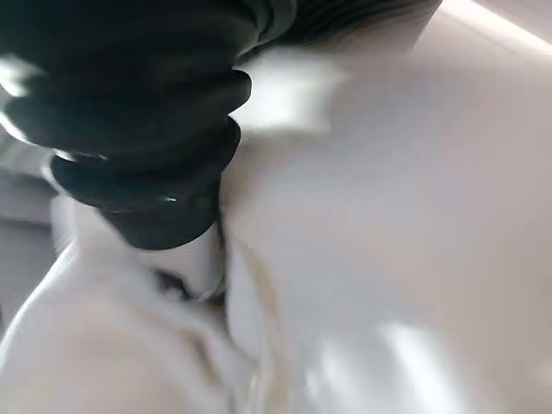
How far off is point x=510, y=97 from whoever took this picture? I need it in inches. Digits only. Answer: 3.5
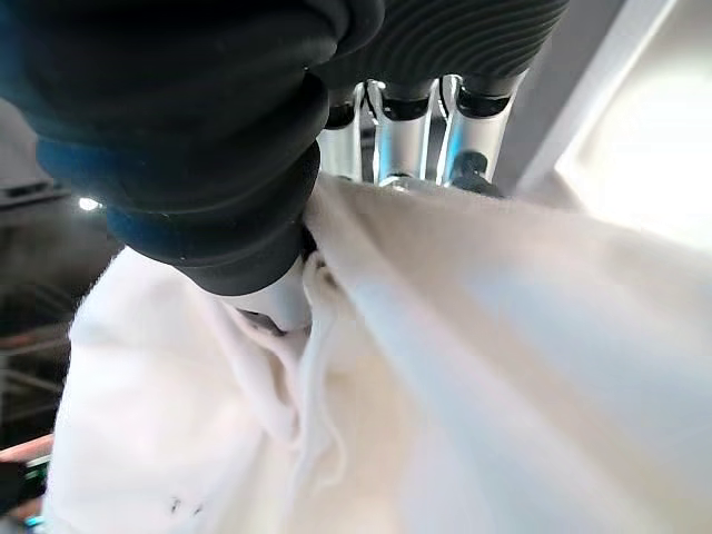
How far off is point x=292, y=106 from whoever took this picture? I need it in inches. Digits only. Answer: 2.5
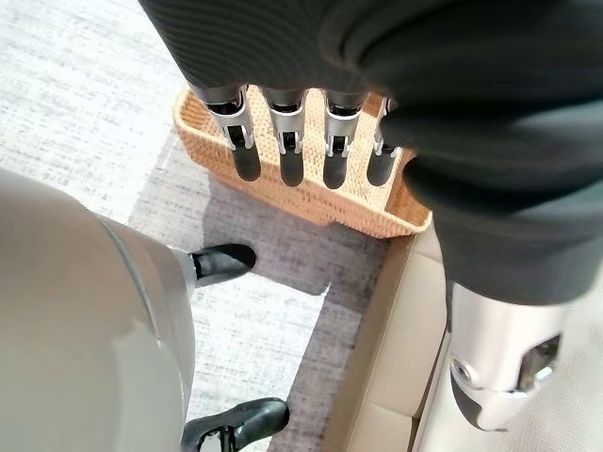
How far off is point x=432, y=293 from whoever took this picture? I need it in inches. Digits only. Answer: 16.4
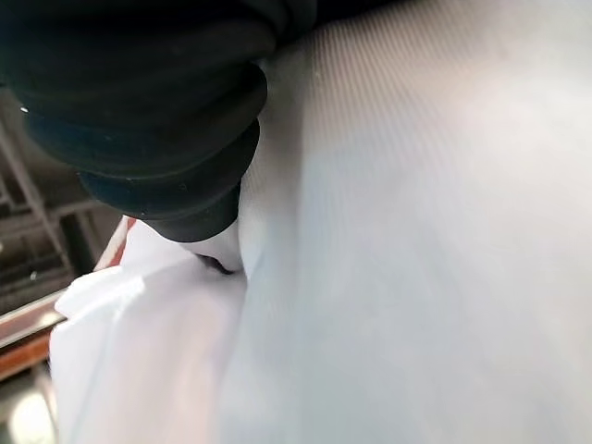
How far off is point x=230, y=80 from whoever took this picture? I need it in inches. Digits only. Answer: 2.3
